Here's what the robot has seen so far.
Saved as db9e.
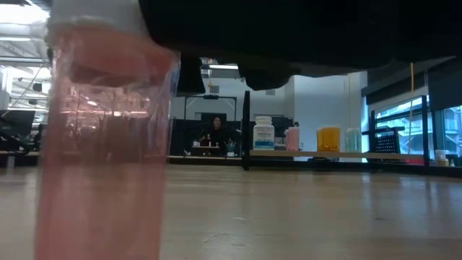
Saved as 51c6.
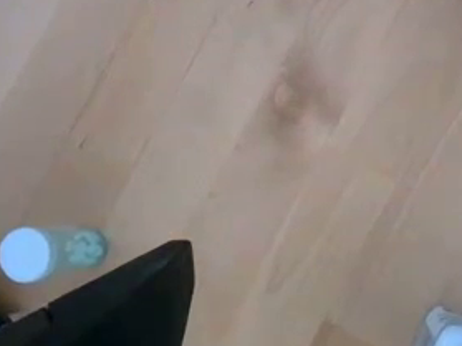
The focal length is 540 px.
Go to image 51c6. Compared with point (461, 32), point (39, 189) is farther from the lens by 2.2 inches.
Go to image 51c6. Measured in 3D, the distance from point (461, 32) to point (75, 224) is 10.0 inches.
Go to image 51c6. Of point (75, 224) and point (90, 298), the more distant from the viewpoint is point (75, 224).
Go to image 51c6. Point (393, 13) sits 11.9 inches from the camera.
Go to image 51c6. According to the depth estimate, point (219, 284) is 12.4 inches from the camera.
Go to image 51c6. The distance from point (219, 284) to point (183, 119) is 3.9 inches.
